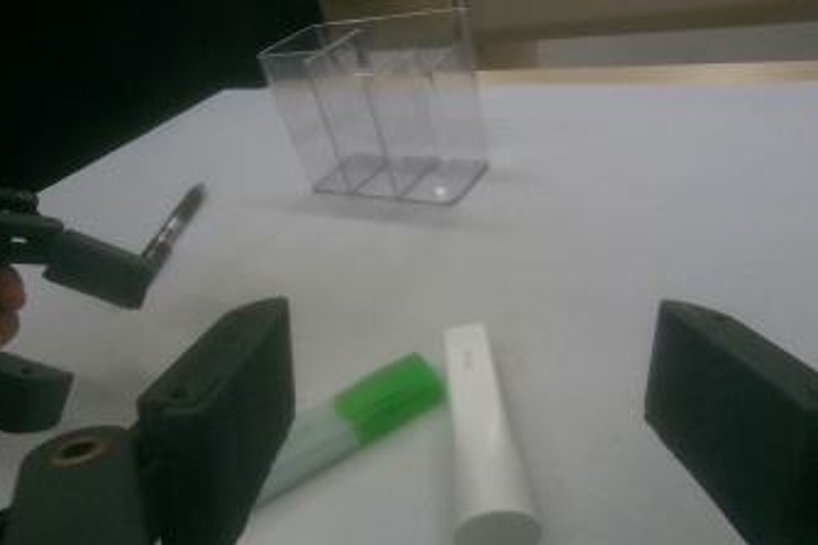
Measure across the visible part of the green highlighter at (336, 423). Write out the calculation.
Physical size ≈ 2.1 cm
Edges: (326, 404), (353, 451)
Size in pixels = √((353 - 326)² + (451 - 404)²) = 54 px
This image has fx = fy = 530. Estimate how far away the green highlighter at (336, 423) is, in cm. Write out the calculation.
Distance from the camera = focal length · physical size / size in pixels = 530 · 2.1 / 54 = 20.6 cm
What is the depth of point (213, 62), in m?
1.452
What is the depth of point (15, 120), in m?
1.118
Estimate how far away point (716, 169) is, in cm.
30.7
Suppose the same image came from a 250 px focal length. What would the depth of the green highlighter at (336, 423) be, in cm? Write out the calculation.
Distance from the camera = focal length · physical size / size in pixels = 250 · 2.1 / 54 = 9.7 cm
